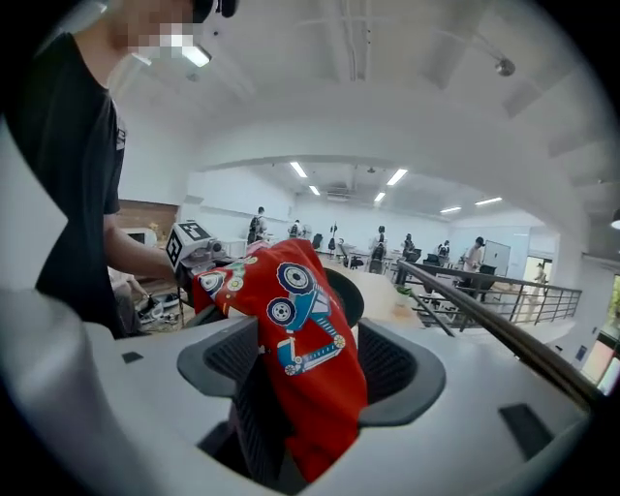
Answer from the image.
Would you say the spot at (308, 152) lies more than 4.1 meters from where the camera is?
no
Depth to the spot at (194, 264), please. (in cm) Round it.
approximately 21 centimeters
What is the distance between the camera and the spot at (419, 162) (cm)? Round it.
approximately 140 centimeters
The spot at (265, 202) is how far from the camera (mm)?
approximately 4826 millimeters
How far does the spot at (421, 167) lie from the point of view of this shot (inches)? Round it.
approximately 55 inches
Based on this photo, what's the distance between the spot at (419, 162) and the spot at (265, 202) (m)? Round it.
approximately 4.48 meters
